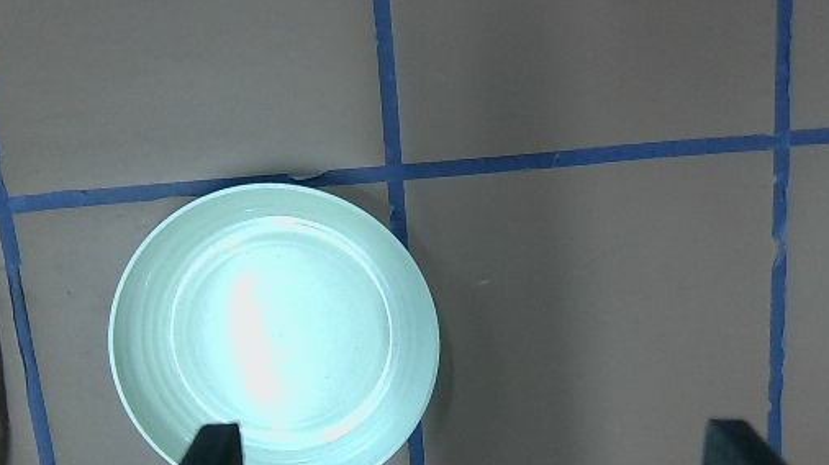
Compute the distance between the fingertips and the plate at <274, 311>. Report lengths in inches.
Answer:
approx. 13 inches
